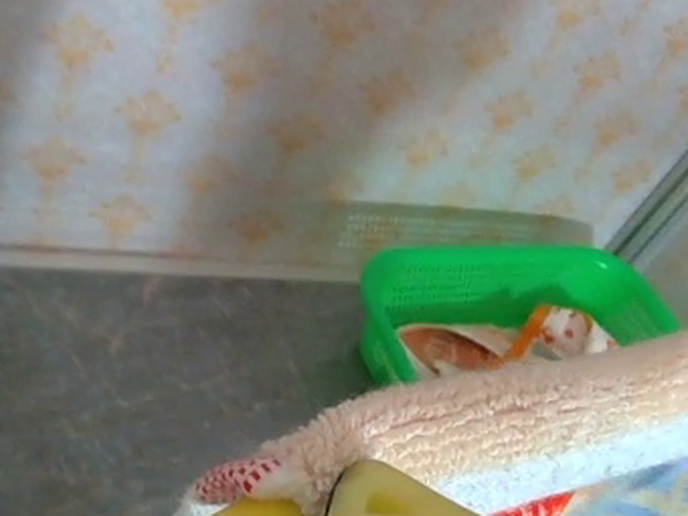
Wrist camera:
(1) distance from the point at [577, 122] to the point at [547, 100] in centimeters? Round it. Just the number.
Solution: 6
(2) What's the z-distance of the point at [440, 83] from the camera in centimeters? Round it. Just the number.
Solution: 76
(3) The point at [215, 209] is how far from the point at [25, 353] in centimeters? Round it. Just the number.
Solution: 23
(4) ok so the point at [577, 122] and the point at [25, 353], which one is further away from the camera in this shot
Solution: point at [577, 122]
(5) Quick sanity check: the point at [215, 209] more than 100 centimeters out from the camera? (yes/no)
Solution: no
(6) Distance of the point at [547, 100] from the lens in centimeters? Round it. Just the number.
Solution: 81
